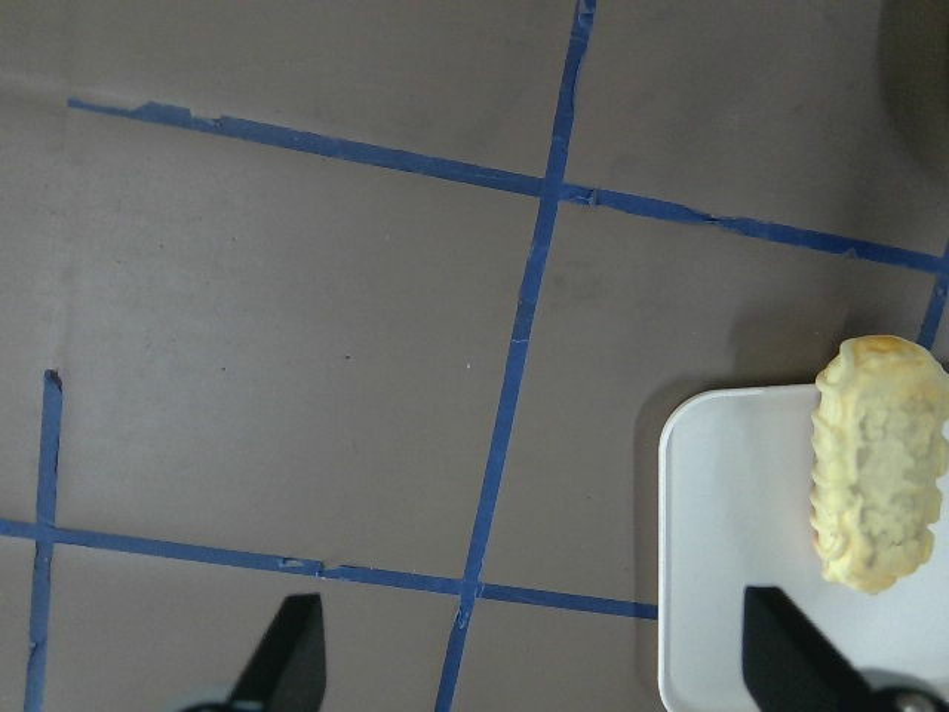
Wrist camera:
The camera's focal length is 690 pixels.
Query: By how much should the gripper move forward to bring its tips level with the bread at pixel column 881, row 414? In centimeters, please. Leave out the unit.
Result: 19.9
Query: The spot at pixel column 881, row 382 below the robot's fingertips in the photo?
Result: no
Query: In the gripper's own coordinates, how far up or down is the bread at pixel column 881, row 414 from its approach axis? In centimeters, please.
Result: 0.6 up
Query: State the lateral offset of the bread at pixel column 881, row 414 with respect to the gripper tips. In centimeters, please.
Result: 19.7 to the right
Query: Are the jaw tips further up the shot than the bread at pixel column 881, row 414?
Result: no
